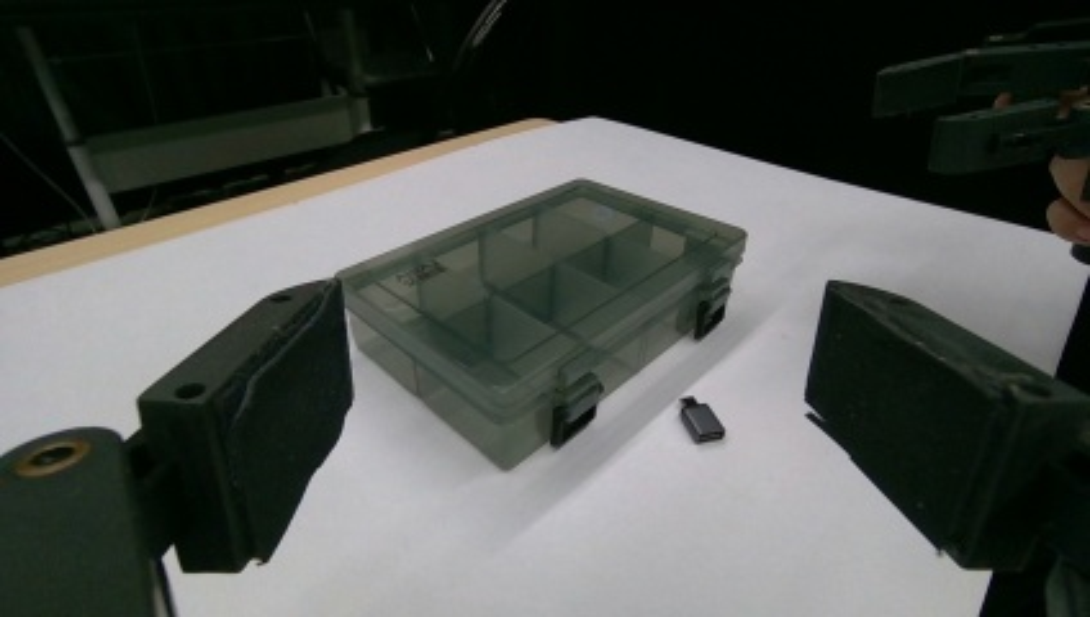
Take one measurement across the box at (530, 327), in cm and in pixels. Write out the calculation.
True size ≈ 20.8 cm
Edge pixels: (398, 380), (744, 242)
Apparent size = √((744 - 398)² + (380 - 242)²) = 373 px
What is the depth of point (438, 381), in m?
0.25
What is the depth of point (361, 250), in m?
0.41
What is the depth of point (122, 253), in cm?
43.3
